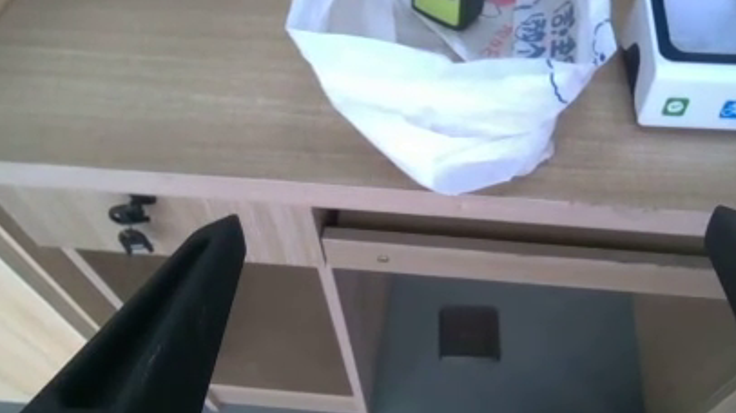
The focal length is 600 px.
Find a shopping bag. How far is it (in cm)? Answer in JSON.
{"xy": [445, 93], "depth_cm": 38.8}
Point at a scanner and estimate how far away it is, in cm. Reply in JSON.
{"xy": [709, 48], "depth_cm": 43.8}
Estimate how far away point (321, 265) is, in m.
0.554
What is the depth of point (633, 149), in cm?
45.9
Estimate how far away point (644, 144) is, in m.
0.463
